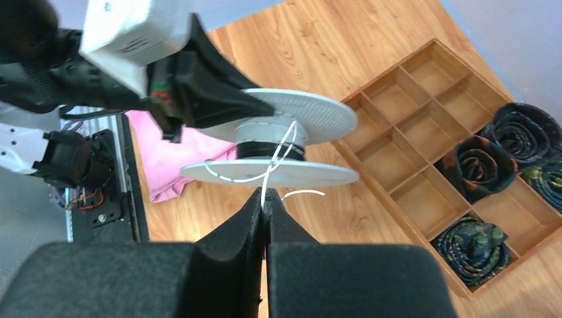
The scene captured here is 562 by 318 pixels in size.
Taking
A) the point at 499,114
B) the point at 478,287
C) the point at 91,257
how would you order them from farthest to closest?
1. the point at 499,114
2. the point at 478,287
3. the point at 91,257

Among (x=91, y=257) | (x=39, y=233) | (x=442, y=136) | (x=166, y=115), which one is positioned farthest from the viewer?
(x=39, y=233)

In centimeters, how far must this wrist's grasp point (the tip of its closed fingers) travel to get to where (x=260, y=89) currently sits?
13.0

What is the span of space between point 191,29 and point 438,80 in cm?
50.0

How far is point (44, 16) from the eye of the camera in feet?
0.545

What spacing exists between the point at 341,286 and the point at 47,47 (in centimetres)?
23.0

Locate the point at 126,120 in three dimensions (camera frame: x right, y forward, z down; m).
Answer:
(-0.329, 0.615, -0.079)

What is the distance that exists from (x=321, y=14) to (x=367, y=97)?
0.842ft

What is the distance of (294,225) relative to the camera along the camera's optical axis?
0.306ft

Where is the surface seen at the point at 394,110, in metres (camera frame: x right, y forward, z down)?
(0.215, 0.526, -0.087)

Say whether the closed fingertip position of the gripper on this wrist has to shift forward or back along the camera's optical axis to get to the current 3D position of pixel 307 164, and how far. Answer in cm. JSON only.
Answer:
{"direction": "forward", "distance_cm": 9.2}

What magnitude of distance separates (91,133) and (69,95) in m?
0.485

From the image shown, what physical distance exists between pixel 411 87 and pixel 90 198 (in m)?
0.644

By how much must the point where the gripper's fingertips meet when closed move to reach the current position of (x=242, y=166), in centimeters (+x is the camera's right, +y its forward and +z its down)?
(-2.6, 10.1, -1.1)

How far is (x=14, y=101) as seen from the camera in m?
0.206

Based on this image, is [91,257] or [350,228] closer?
[91,257]

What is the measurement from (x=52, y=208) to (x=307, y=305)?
716mm

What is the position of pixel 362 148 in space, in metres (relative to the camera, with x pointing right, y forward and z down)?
(0.146, 0.497, -0.015)

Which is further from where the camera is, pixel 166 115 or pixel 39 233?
pixel 39 233

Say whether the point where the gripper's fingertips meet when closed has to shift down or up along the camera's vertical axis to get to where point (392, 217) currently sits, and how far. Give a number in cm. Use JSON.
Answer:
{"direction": "down", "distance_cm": 8.0}

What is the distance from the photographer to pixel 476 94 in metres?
0.498

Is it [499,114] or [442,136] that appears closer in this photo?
[499,114]

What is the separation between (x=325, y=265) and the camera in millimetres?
32

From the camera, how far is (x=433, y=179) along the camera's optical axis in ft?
1.514

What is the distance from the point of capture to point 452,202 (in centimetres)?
44.8

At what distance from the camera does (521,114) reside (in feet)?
1.424

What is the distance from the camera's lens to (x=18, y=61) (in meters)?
0.176
